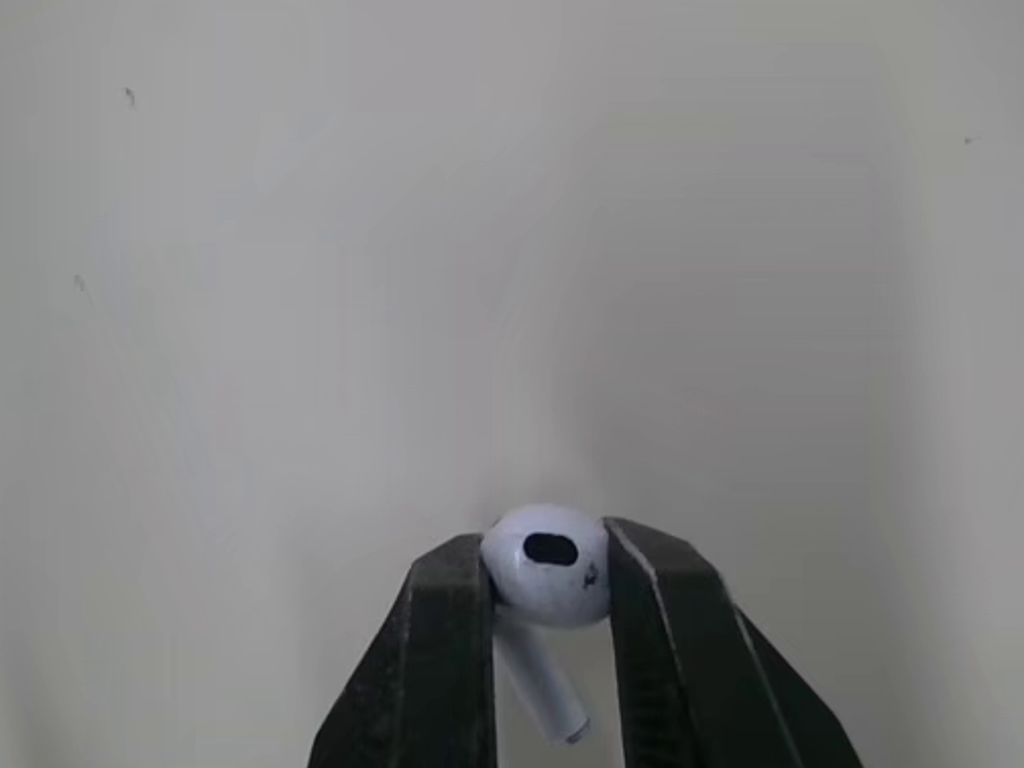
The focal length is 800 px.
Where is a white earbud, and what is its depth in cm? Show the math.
Location: (546, 551)
Edge pixels: (543, 505), (550, 737)
Apparent span = sqrt((550 - 543)**2 + (737 - 505)**2) = 232 px
Physical span ~ 2.9 cm
Distance = focal length * physical span / apparent span = 800 * 2.9 / 232 = 10.0 cm
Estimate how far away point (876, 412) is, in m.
0.110
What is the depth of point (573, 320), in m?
0.110
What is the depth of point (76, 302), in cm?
11.5
